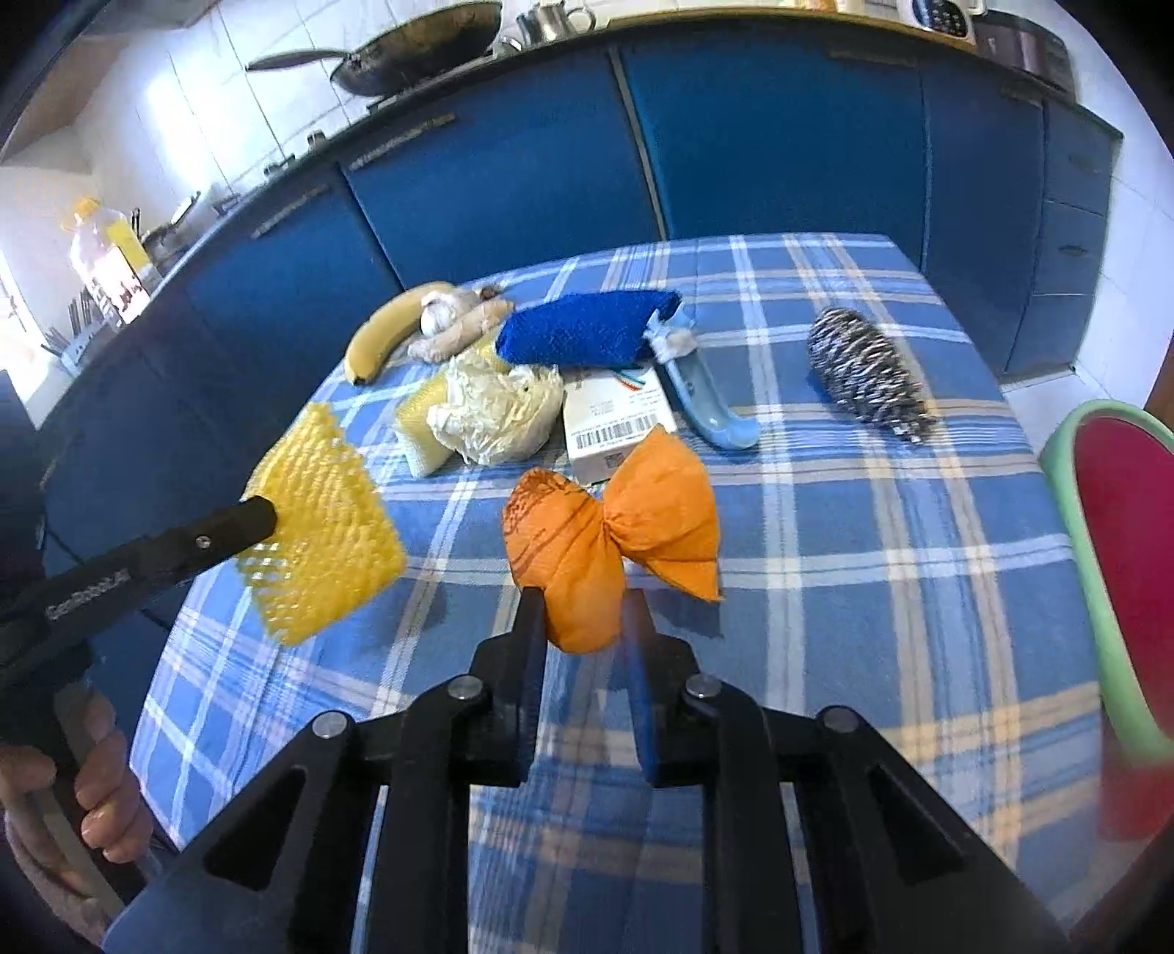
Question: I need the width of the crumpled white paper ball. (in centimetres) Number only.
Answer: 5.1

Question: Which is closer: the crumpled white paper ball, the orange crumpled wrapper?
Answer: orange crumpled wrapper

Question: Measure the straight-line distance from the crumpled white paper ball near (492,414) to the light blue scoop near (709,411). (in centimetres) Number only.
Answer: 9.8

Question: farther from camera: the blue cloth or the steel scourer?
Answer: blue cloth

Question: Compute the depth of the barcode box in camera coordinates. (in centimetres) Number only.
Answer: 19.9

